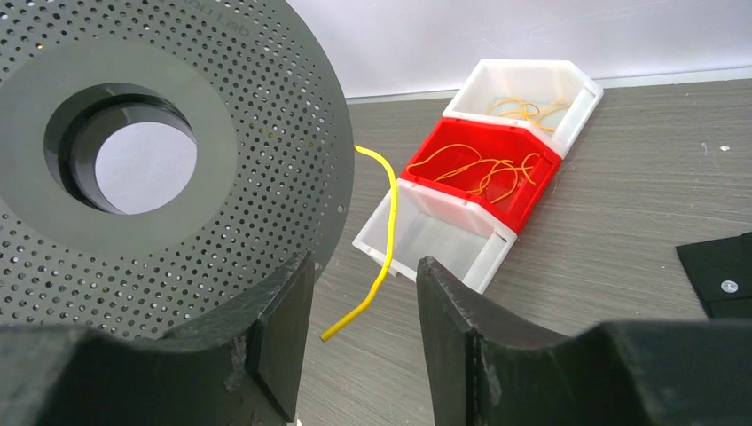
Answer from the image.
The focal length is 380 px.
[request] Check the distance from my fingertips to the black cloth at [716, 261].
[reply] around 41.5cm
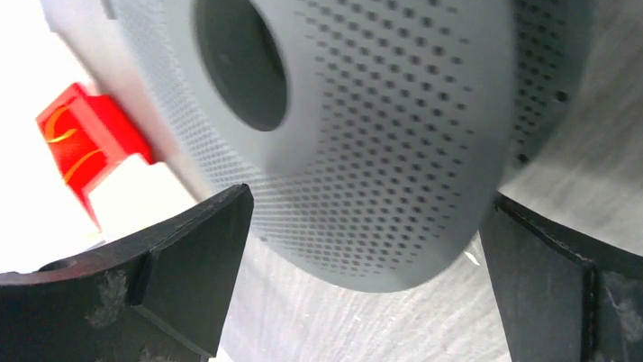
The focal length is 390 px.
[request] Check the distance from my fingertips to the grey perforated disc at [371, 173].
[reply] around 3.9cm
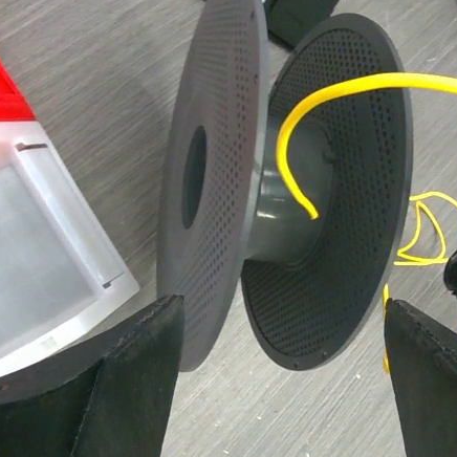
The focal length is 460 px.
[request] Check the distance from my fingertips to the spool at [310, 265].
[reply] around 7.6cm
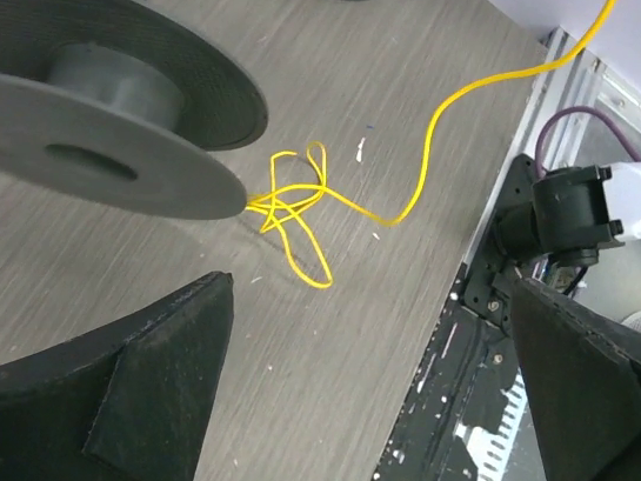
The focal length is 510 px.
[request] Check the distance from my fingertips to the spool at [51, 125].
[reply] around 22.2cm
